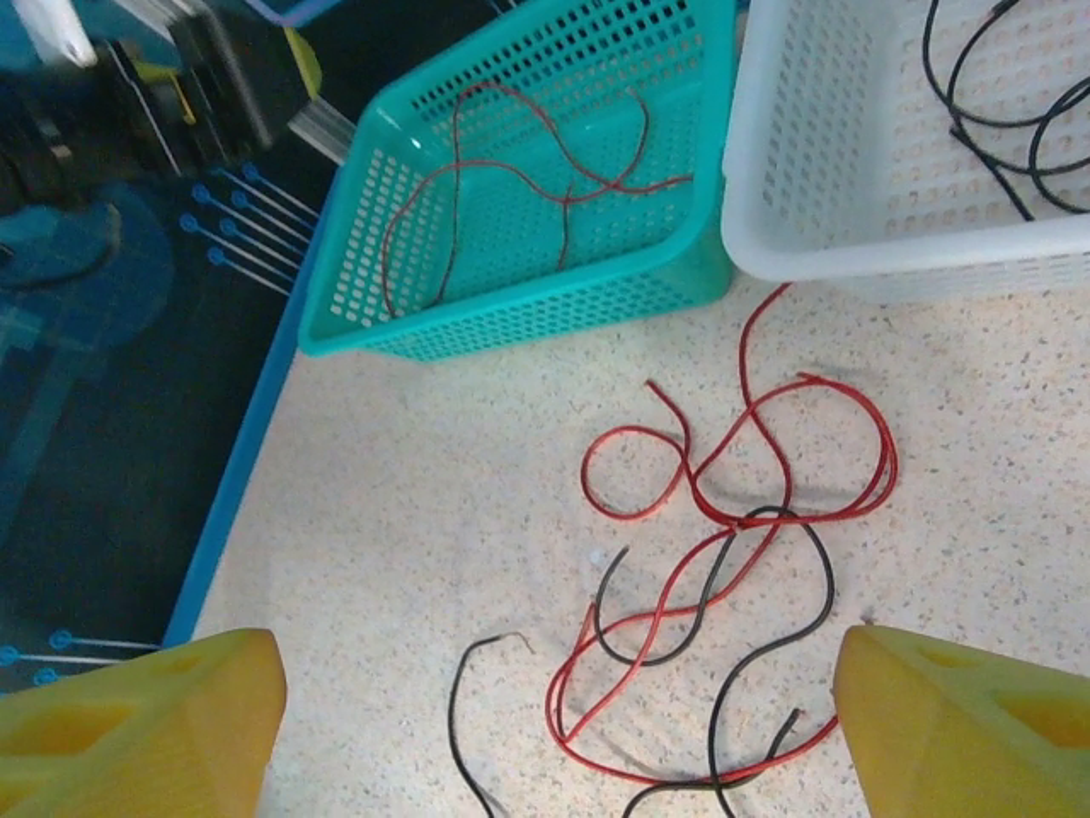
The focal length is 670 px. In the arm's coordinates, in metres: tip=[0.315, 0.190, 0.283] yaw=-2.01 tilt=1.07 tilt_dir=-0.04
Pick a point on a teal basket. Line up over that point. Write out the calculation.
Teal basket: at (644, 256)
Going straight down, the gripper lands at: (922, 726)
Gap right in the picture ~ -0.055 m
Gap up in the picture ~ 0.212 m
Picture right, in the arm's axes = (cos(yaw), sin(yaw)) = (cos(-2.01), sin(-2.01)) = (-0.425, -0.905)
Picture up, in the arm's axes = (-sin(yaw), cos(yaw)) = (0.905, -0.425)
Move = gap right * picture right + gap up * picture up = -0.055 * (-0.425, -0.905) + 0.212 * (0.905, -0.425) = (0.215, -0.040) m
Target = tip + move = (0.315, 0.190) + (0.215, -0.040) = (0.530, 0.150) m
Distance to move = sqrt(0.215**2 + (-0.040)**2) = 0.219 m
Lined up before the move (within 0.02 m)? 0.219 >= 0.02, so no
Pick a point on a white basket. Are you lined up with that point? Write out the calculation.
White basket: at (857, 195)
Going straight down, the gripper lands at: (922, 726)
Gap right in the picture ~ 0.037 m (as if seen from straight overhead; perspective puts the point's pixel left of the landing spot)
Gap up in the picture ~ 0.266 m
Picture right, in the arm's axes = (cos(yaw), sin(yaw)) = (cos(-2.01), sin(-2.01)) = (-0.425, -0.905)
Picture up, in the arm's axes = (-sin(yaw), cos(yaw)) = (0.905, -0.425)
Move = gap right * picture right + gap up * picture up = 0.037 * (-0.425, -0.905) + 0.266 * (0.905, -0.425) = (0.225, -0.147) m
Target = tip + move = (0.315, 0.190) + (0.225, -0.147) = (0.540, 0.043) m
Distance to move = sqrt(0.225**2 + (-0.147)**2) = 0.269 m
Lined up (within 0.02 m)? 0.269 >= 0.02, so no
